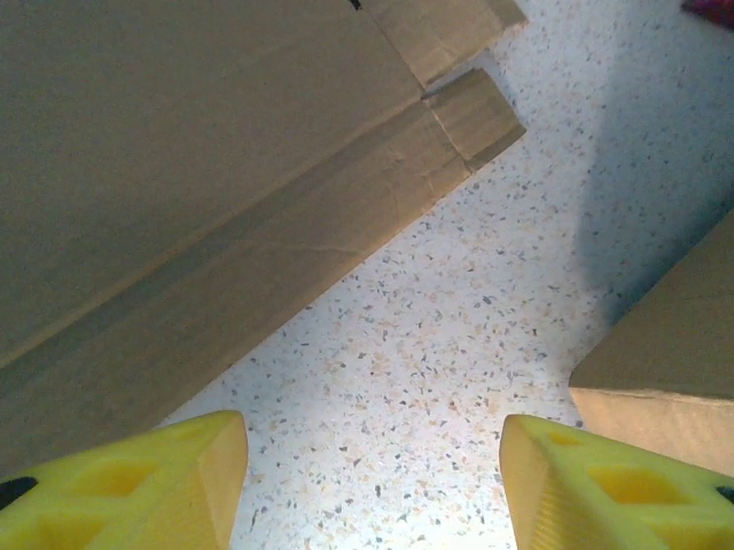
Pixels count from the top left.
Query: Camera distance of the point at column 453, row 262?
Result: Depth: 21.1 centimetres.
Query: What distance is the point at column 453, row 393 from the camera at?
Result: The point at column 453, row 393 sits about 19.6 centimetres away.
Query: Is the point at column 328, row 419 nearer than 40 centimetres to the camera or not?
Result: yes
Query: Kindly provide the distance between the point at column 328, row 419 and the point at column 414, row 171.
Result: Around 11.6 centimetres, point to point.
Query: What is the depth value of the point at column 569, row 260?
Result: Its depth is about 23.2 centimetres.
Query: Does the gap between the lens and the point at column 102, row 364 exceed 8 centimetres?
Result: yes
